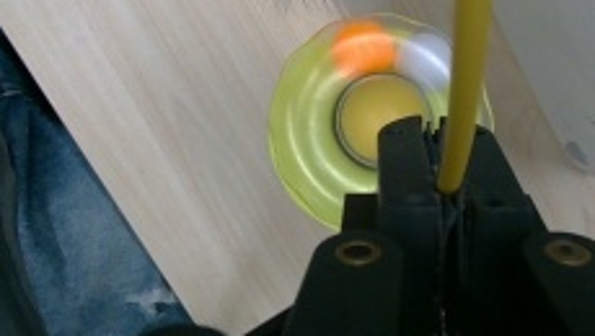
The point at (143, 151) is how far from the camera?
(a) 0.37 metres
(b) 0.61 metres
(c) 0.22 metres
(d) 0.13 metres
a
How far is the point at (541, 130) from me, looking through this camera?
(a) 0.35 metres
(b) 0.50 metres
a
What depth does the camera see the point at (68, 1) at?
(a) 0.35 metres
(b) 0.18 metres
a
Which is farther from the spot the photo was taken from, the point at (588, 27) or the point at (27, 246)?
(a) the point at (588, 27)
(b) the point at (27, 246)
b
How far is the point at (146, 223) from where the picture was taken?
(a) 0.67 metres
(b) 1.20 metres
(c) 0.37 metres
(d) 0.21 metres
c
